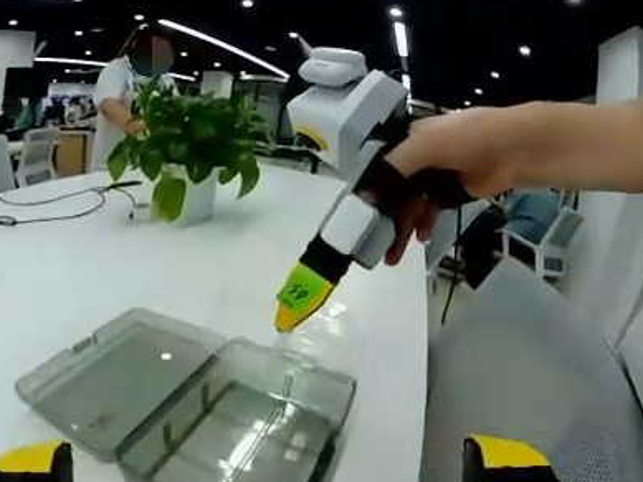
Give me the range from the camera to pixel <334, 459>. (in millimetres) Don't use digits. two hundred thirty-four millimetres
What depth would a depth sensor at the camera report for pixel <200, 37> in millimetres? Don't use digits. four thousand four hundred eighty-seven millimetres
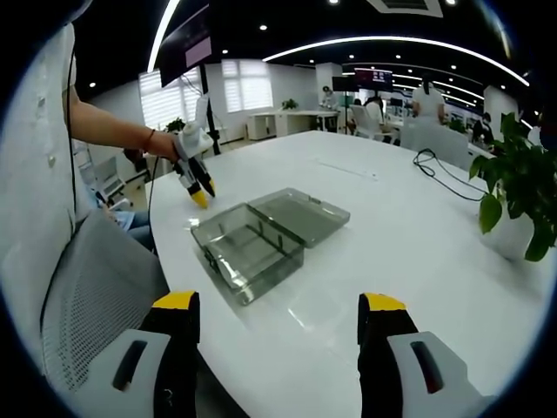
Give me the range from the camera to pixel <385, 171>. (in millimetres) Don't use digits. five hundred fifty millimetres
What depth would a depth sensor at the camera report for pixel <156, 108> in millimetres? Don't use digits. three thousand three hundred seventy-three millimetres
